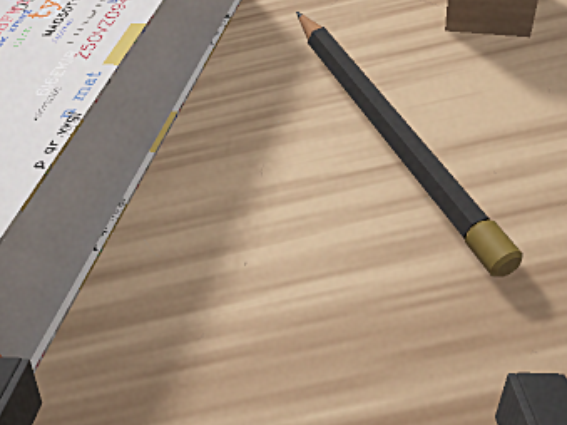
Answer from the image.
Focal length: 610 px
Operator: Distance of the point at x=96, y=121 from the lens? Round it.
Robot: 6 in
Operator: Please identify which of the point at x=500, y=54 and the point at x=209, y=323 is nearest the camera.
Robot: the point at x=209, y=323
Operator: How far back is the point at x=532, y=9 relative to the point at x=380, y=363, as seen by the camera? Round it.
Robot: 2 in
